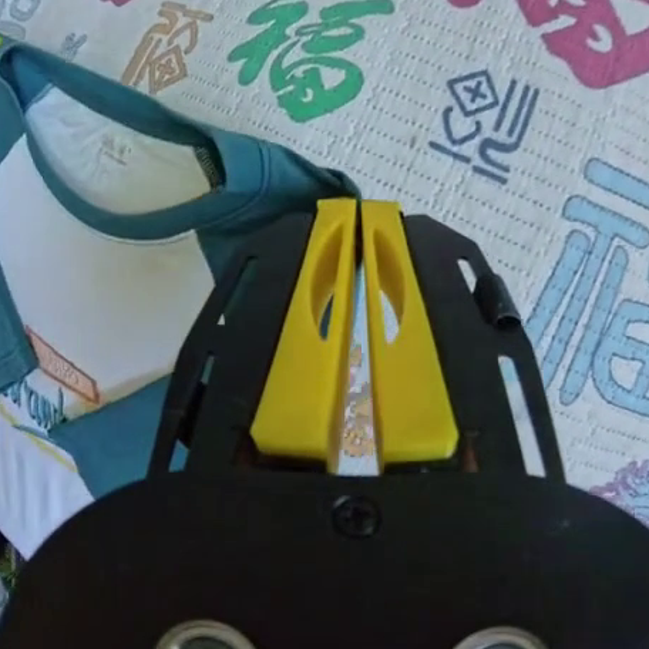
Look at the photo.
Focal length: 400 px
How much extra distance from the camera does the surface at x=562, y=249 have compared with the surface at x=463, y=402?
12.6 cm

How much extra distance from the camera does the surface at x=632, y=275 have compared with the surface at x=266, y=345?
10.8 cm

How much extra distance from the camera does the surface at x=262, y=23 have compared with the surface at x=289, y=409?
14.1 cm

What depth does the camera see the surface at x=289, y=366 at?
7.7 cm

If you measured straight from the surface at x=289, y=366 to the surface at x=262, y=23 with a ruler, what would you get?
24.7 cm

